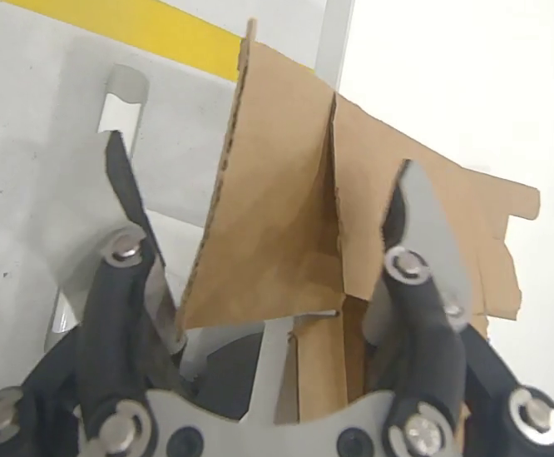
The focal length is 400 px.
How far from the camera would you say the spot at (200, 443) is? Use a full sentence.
The spot at (200, 443) is at a depth of 6.3cm.
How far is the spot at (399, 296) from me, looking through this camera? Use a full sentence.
The estimated depth of the spot at (399, 296) from the camera is 8.5cm.
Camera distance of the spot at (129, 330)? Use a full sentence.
The z-distance from the camera to the spot at (129, 330) is 7.7cm.
